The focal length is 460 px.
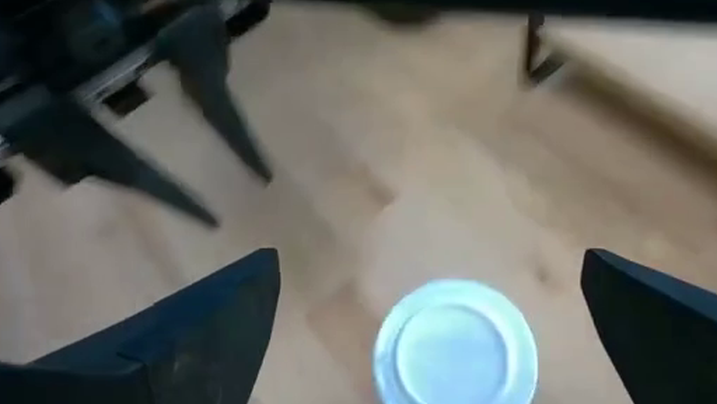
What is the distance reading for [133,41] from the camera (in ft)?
0.639

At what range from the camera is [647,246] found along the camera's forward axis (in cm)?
23.2

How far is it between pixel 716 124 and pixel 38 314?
1.313 ft

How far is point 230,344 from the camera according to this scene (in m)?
0.083

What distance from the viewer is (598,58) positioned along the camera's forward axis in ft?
0.786

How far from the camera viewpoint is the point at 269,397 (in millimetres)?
239

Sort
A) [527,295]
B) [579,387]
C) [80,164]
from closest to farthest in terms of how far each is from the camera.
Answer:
[80,164] < [579,387] < [527,295]

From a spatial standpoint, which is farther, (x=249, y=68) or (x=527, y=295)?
(x=249, y=68)

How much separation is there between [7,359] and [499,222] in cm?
30.4

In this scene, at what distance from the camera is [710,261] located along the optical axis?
0.222 meters

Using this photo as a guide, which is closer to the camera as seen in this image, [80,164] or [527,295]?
[80,164]

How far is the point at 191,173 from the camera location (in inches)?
12.84

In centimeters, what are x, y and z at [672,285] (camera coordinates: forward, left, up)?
(8.0, -5.8, -1.5)

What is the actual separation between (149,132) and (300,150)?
5.12 inches

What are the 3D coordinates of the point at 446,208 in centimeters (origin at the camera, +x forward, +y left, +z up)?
(26.9, -5.3, -0.4)

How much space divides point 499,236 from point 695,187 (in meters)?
0.113

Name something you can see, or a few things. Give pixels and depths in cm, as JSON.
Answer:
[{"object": "cap", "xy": [455, 358], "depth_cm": 12.3}]

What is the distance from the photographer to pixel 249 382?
0.304 ft
